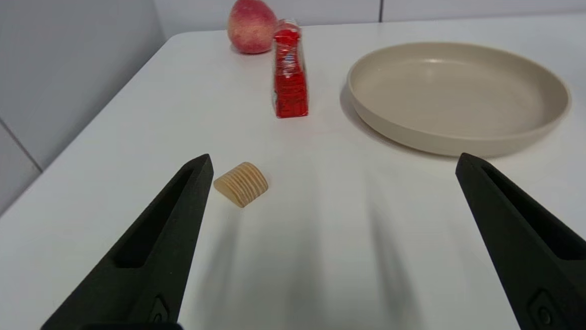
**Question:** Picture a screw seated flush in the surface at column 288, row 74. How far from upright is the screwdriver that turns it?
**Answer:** 89 degrees

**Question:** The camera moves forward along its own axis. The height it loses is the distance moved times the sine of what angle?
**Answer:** 39 degrees

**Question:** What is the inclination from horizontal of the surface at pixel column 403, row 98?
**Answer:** 2 degrees

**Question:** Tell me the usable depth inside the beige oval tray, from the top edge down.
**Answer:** 2.7 cm

